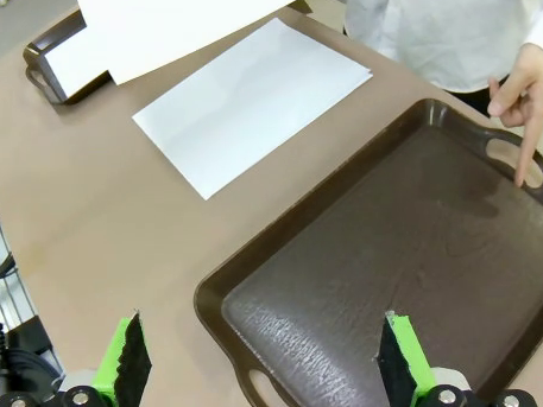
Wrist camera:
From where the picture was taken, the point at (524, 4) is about 53 cm away.
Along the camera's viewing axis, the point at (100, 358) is 43 cm out.
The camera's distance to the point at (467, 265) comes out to 41 cm.
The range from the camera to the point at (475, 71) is 65 cm.
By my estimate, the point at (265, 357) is 40 cm from the camera.
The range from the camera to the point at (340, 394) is 37 cm.
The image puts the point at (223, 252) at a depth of 47 cm.
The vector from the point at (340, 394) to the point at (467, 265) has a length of 19 cm.
